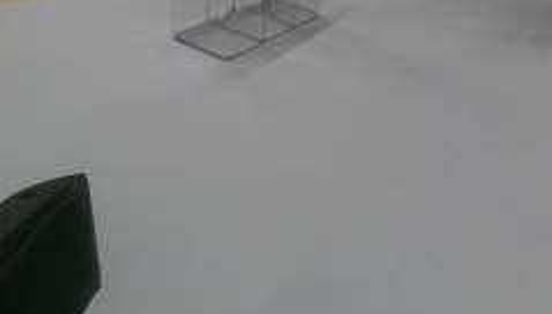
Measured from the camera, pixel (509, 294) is 217 mm away.
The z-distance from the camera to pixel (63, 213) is 77 mm.
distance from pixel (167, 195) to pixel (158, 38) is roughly 178 mm
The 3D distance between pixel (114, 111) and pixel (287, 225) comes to 135 mm.
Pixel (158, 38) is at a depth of 386 mm.
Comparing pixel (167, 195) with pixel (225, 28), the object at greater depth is pixel (225, 28).
